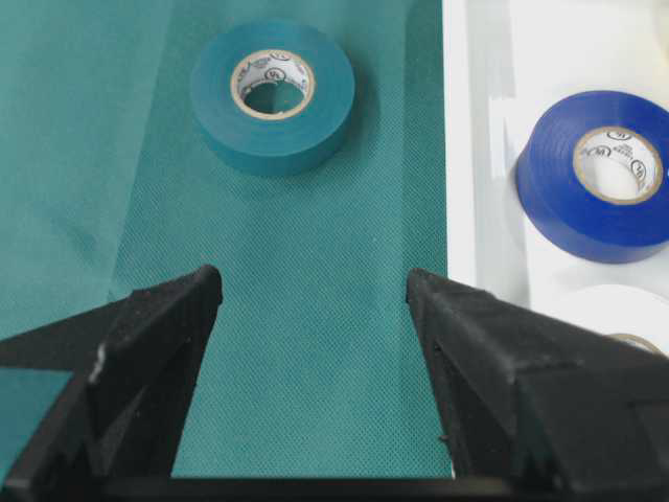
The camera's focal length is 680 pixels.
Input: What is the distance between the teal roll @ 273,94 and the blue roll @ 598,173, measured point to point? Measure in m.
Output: 0.153
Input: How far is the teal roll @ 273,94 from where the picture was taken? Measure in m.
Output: 0.319
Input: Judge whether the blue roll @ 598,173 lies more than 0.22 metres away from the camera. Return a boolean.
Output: true
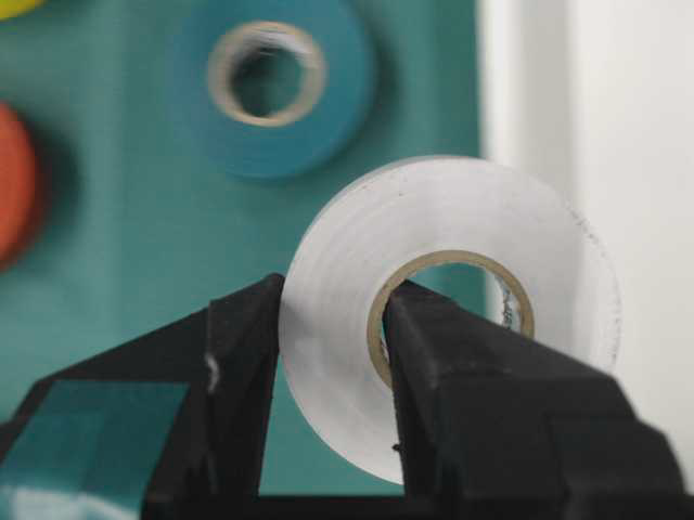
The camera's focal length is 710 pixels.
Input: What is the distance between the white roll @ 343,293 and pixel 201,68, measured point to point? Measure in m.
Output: 0.131
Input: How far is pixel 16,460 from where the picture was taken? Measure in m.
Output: 0.077
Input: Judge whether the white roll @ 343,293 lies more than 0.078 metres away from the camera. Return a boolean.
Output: true
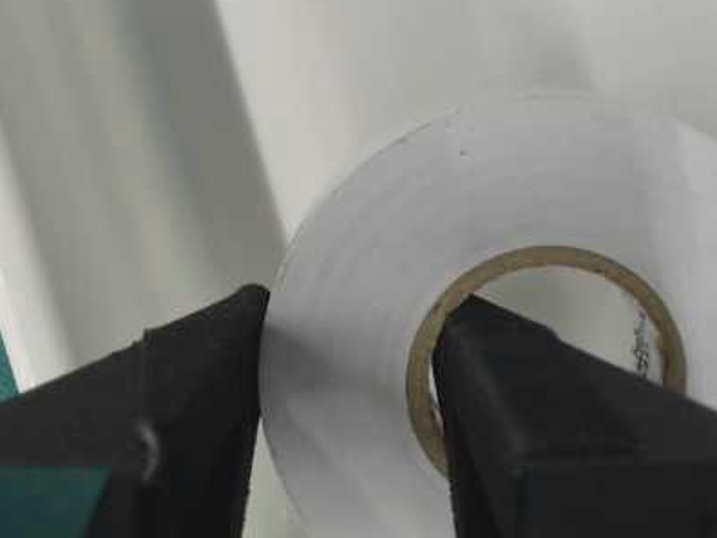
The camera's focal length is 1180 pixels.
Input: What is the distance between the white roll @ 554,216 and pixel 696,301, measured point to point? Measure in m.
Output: 0.021
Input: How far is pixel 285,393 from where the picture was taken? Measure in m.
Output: 0.153
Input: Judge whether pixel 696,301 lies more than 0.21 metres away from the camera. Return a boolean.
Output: false
